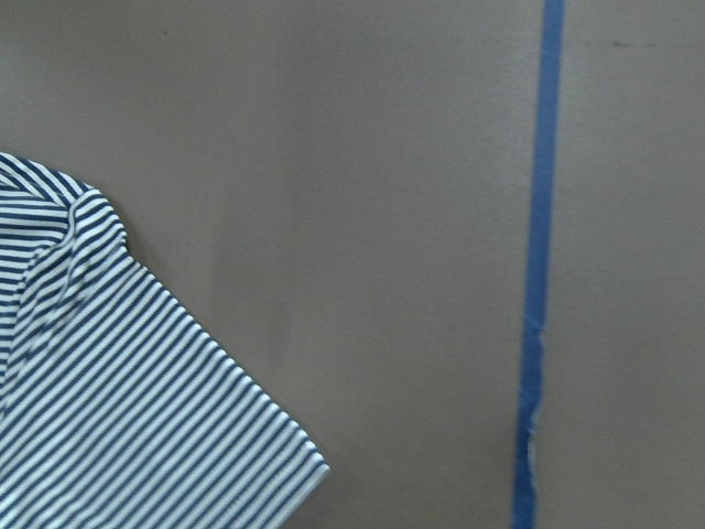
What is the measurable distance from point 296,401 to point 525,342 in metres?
0.111

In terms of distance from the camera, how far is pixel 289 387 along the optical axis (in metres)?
0.245

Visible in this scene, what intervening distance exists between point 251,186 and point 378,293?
88 mm

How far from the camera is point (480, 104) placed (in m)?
0.261

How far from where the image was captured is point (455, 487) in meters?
0.226

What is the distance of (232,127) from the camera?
277mm

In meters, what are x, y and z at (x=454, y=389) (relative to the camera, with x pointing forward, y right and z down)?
(0.235, 0.046, 0.058)

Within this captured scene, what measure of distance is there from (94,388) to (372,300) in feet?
0.478

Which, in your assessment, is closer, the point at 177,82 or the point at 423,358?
the point at 423,358

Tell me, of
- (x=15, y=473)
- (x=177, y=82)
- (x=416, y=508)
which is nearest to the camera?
(x=416, y=508)

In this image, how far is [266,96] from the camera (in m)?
0.278

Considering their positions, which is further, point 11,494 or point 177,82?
point 177,82

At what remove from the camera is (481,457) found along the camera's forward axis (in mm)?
227

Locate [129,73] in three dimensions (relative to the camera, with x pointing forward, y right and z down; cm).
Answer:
(29.3, -12.9, -10.9)

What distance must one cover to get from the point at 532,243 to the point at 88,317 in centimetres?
22.4

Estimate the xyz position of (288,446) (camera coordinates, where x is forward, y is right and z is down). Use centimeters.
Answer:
(23.5, -3.0, 8.5)

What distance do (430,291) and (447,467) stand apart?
0.263 ft

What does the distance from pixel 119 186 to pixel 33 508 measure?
0.166 metres

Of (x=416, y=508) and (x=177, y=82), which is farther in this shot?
(x=177, y=82)

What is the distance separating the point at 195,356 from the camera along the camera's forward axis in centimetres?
25.1

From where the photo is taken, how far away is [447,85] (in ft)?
0.870

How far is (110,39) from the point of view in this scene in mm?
299

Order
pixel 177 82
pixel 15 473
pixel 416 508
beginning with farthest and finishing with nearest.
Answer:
pixel 177 82 > pixel 15 473 > pixel 416 508
